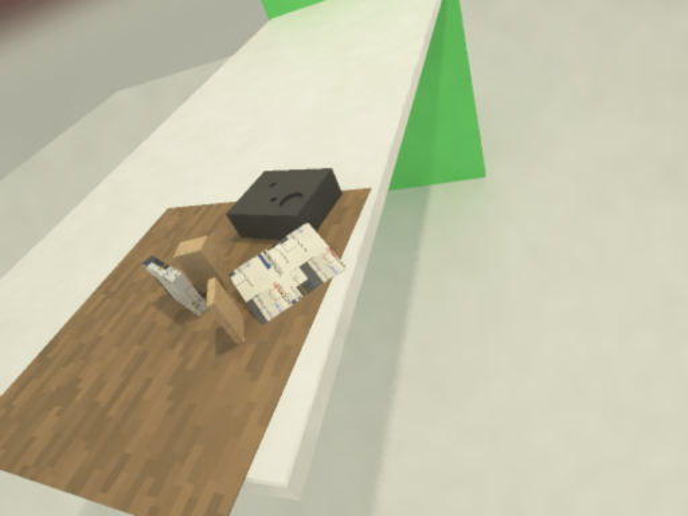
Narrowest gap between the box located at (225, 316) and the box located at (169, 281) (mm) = 46
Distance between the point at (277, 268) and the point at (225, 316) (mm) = 86
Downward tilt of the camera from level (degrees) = 38
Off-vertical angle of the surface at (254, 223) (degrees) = 0
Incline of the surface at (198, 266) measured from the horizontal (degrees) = 90
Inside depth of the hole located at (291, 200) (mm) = 6
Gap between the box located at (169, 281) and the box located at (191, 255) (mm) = 9
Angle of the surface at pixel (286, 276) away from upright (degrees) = 70
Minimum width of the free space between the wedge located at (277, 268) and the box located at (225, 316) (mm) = 10
